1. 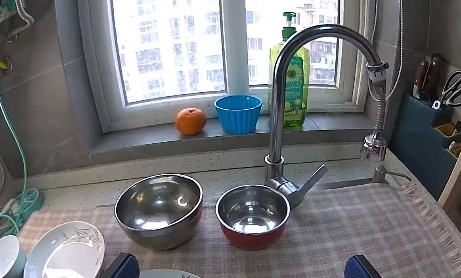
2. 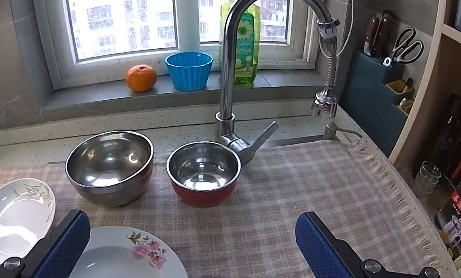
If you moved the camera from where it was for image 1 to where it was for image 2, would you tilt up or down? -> down
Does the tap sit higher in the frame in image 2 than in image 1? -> yes
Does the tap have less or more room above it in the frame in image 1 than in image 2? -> more
